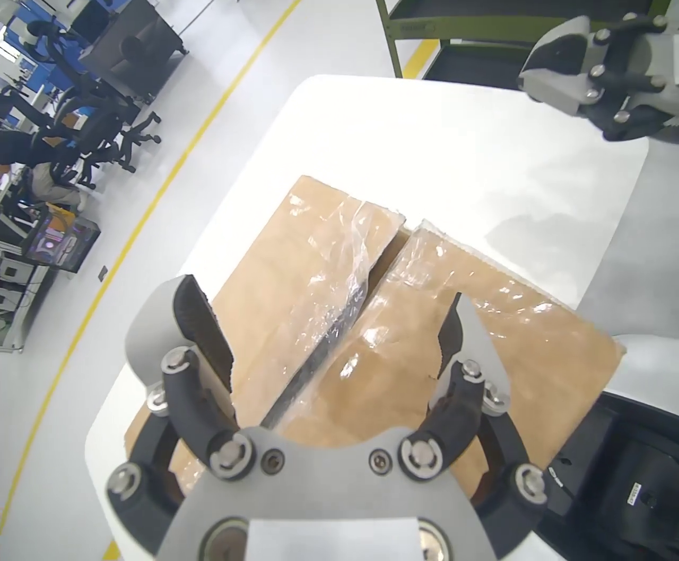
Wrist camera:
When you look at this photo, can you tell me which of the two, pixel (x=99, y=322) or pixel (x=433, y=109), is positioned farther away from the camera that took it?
pixel (x=99, y=322)
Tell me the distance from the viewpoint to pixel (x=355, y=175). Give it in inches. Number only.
16.0
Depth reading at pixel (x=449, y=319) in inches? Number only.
4.5
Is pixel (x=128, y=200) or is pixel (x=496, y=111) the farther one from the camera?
pixel (x=128, y=200)
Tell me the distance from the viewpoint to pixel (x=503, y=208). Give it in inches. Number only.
11.9
